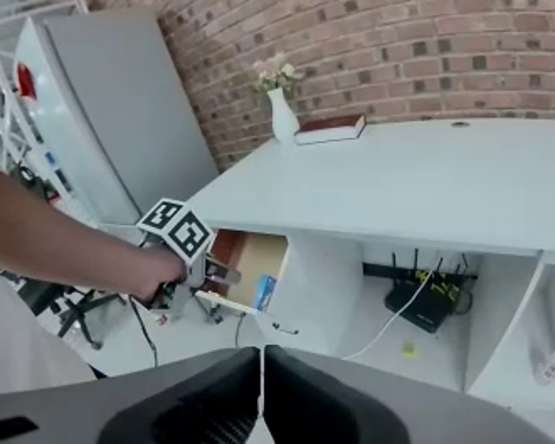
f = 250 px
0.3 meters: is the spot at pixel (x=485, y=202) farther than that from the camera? yes
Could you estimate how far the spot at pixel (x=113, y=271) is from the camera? 0.284 meters
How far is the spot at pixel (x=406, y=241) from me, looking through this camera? 0.433 meters
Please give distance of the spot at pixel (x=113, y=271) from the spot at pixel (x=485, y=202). 0.630 meters
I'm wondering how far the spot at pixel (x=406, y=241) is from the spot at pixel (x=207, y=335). 1.232 meters
